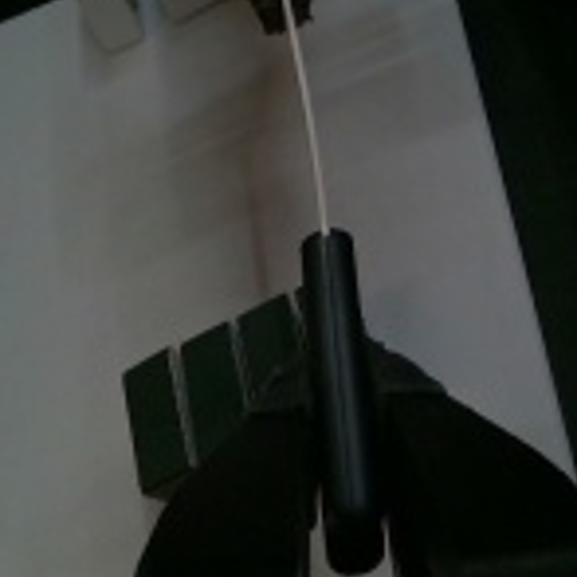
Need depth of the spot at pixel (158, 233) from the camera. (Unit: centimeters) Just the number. 27.1
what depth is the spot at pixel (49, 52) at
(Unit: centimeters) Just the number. 31.8
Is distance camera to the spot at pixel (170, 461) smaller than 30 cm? Yep
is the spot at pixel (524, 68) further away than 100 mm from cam Yep
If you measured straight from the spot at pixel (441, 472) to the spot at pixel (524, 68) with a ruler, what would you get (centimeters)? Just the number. 20.2
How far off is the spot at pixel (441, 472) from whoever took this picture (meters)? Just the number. 0.090
